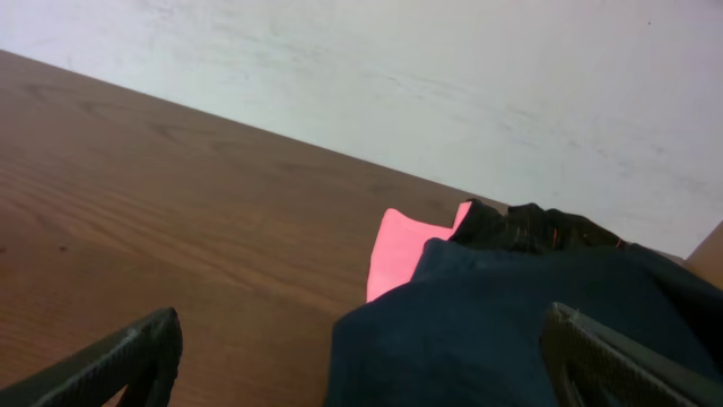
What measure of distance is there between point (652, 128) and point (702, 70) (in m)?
0.086

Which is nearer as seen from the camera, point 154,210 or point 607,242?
point 154,210

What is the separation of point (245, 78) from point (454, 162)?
1.179 ft

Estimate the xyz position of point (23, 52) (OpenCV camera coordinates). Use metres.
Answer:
(-0.566, -0.252, 0.614)

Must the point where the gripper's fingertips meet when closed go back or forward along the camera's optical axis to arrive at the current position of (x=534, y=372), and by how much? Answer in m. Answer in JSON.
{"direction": "forward", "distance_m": 0.152}

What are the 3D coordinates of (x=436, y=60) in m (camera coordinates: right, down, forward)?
(0.113, -0.204, 0.528)

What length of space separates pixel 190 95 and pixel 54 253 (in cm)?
37.9

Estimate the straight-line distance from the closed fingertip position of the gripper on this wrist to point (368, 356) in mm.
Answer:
155

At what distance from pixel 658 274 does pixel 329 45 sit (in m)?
0.486

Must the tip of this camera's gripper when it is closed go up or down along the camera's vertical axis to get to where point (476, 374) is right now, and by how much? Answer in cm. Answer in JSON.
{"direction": "down", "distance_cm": 7.9}

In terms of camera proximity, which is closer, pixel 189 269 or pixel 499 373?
pixel 499 373

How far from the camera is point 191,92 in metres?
0.602

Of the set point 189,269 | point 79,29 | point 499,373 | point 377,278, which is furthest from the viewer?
point 79,29

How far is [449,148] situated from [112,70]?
571mm

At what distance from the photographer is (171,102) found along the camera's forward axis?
0.615 m

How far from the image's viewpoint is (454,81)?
0.538 meters

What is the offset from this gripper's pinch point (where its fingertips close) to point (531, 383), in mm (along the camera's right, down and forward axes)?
(115, 86, 146)

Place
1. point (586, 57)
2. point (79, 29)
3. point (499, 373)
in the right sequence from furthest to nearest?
1. point (79, 29)
2. point (586, 57)
3. point (499, 373)

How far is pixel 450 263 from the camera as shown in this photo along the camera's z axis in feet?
1.231

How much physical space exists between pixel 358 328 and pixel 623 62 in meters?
0.516

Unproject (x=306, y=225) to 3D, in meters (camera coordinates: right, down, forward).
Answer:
(-0.059, 0.027, 0.423)

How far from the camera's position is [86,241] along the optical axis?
12.47 inches

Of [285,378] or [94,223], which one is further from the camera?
[94,223]

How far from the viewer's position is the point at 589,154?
55.5 cm

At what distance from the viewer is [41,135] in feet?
1.427

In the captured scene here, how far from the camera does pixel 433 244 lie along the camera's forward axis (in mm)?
396

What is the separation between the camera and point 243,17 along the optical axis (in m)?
0.540
